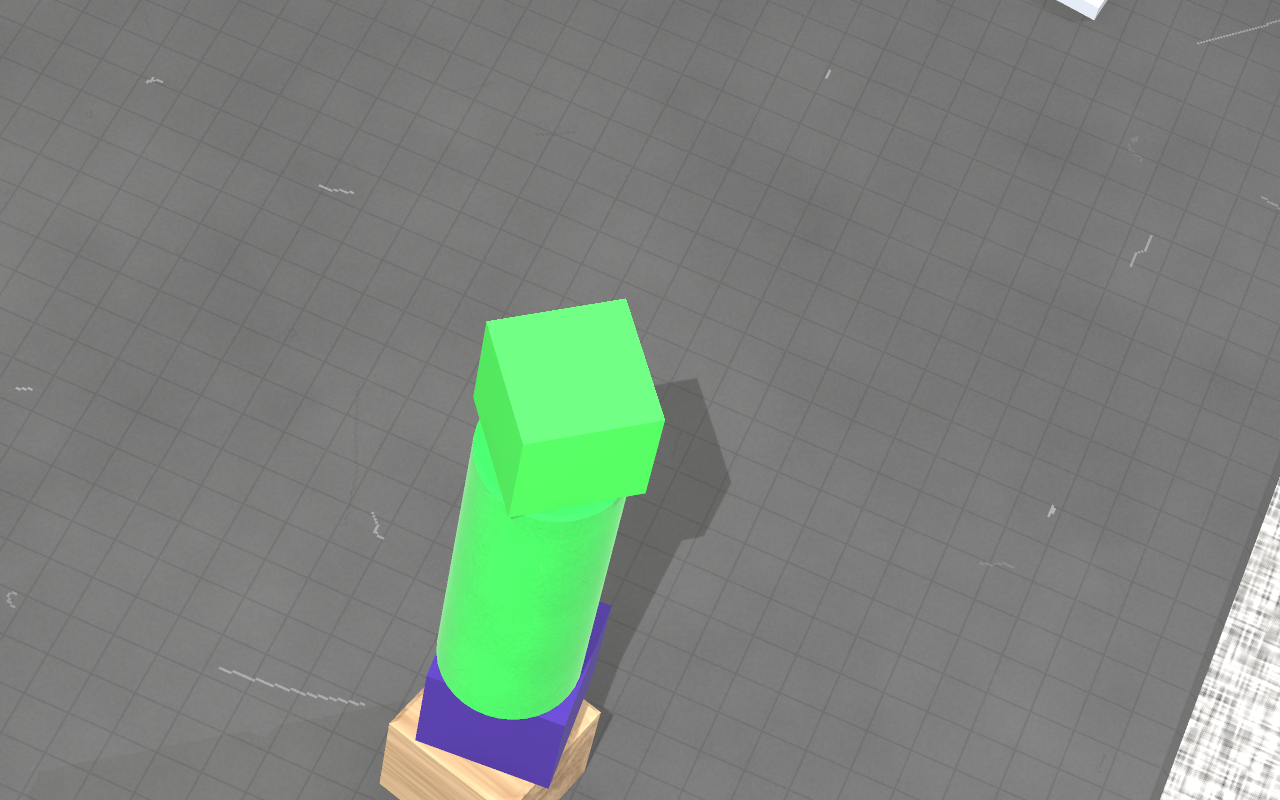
[request] Guess how far the block at pixel <567, 407> is from the lens.
[reply] 594mm.
[request] Depth reading at the cylinder at pixel <520, 596>?
[reply] 636mm.
[request] Tell which is farther away: point <520, 514> or point <659, 458>.
[reply] Point <659, 458>.
[request] Please tell me the depth of point <581, 537> as seen from the camera.
[reply] 619mm.
[request] please estimate depth for point <110, 156>
[reply] 808mm.
[request] Point <794, 652> closer than point <574, 621>? Write 1 for yes and 0 for no.
[reply] 0
